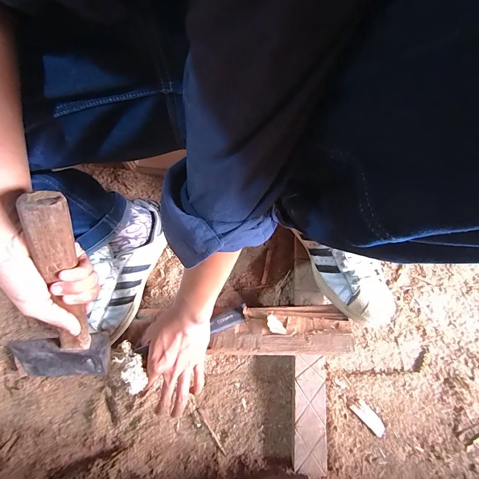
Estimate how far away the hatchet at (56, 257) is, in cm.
30.4
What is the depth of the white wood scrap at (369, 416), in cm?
47.3
